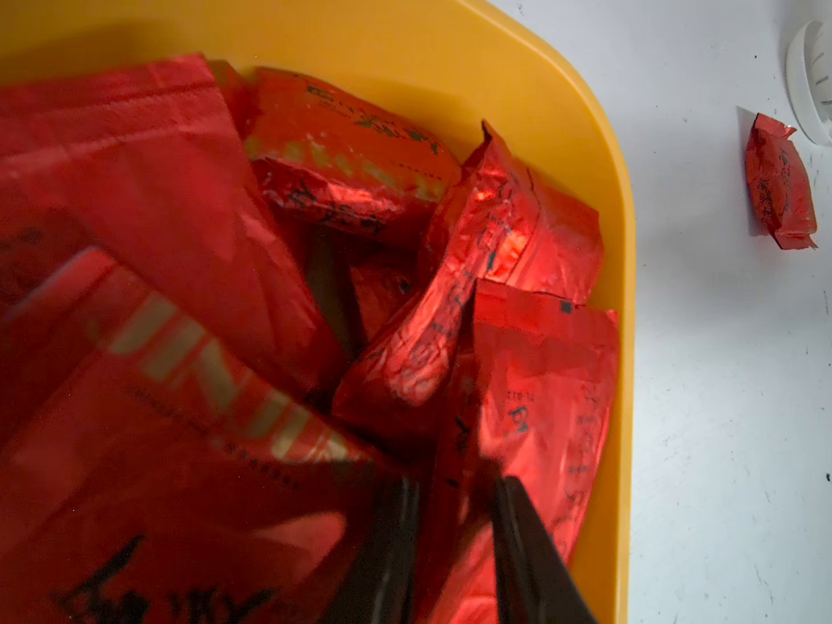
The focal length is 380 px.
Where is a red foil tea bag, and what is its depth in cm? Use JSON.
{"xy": [777, 178], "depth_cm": 29.1}
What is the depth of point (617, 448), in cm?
11.8
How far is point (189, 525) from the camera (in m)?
0.068
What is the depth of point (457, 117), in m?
0.143
